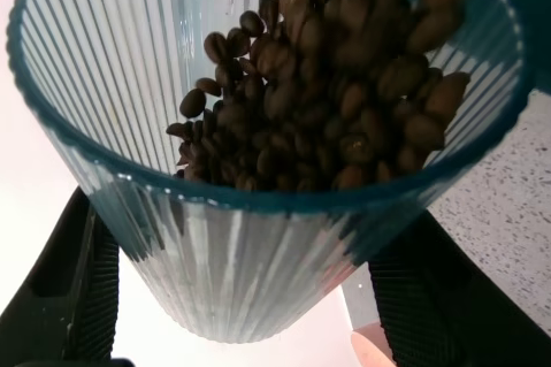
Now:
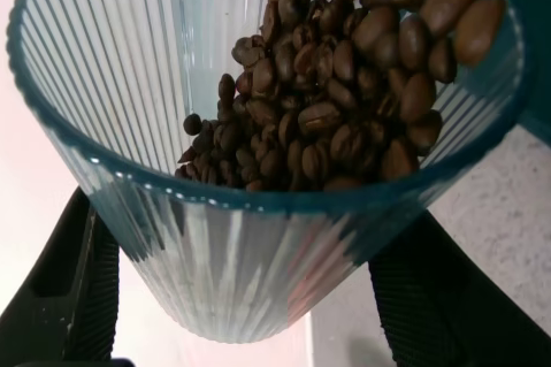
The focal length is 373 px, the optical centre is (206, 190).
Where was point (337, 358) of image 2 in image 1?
[370, 303]
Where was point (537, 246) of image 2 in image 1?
[530, 162]
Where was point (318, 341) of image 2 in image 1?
[349, 290]
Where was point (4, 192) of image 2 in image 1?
[13, 210]
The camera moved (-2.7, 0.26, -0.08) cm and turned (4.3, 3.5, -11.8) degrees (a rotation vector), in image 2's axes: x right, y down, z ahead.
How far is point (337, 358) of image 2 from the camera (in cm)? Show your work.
In image 1: (370, 303)
Lens distortion: small
Corrected for the turn = (370, 303) rotated by (-4.3, -3.5, 11.8) degrees = (319, 361)
Parallax in x = 319 - 337 = -18 px
Pixels from centre = 319 - 206 = 113 px
Depth = (focal length * move right - pixels from centre * move ahead) / parallax = (373 * (-2.7) - 113 * (-0.08)) / (-18) = (-1007.1 - (-9.04)) / (-18) = -998.06 / (-18) = 55.4 cm
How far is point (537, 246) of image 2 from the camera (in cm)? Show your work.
In image 1: (530, 162)
Lens distortion: small
Corrected for the turn = (530, 162) rotated by (-4.3, -3.5, 11.8) degrees = (489, 252)
Parallax in x = 489 - 537 = -48 px
Pixels from centre = 489 - 206 = 283 px
Depth = (focal length * move right - pixels from centre * move ahead) / parallax = (373 * (-2.7) - 283 * (-0.08)) / (-48) = (-1007.1 - (-22.64)) / (-48) = -984.46 / (-48) = 20.5 cm
